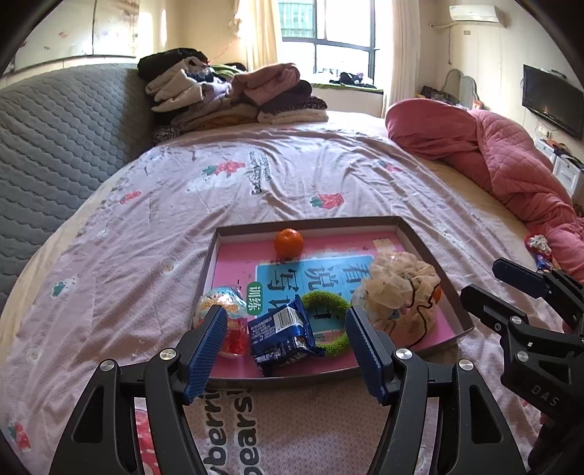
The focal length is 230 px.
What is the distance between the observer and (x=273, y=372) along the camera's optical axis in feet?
0.634

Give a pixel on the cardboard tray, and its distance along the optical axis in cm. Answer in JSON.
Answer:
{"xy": [449, 299], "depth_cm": 22.6}

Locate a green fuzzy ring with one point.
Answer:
[325, 322]

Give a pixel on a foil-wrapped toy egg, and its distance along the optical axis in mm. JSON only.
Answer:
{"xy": [238, 332], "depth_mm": 196}

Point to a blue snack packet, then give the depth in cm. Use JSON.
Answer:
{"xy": [281, 334], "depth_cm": 18.6}

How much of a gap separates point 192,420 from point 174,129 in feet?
4.267

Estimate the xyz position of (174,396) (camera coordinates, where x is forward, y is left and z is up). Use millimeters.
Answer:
(54, 36, -46)

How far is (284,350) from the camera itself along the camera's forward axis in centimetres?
17.4

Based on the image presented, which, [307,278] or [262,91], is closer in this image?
[307,278]

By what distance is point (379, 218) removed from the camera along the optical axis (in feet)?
1.132

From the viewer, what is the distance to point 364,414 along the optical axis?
15.7cm

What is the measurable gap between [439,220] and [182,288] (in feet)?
1.558

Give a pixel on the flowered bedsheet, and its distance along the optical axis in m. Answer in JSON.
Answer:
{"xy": [256, 190], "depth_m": 0.463}

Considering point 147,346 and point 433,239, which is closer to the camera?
point 147,346

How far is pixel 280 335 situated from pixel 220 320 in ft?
0.302

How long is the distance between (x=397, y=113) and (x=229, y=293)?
2.974ft

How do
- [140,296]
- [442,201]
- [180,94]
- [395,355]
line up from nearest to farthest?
[395,355] → [140,296] → [442,201] → [180,94]

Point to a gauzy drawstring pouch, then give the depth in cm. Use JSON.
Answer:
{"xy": [402, 292], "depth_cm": 17.3}

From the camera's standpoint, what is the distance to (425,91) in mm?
2058

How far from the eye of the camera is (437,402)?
0.150m

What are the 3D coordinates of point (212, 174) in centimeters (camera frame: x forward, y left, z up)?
(52.7, 19.4, 19.4)

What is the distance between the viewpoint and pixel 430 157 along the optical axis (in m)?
0.664

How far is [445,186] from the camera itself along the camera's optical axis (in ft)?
1.512
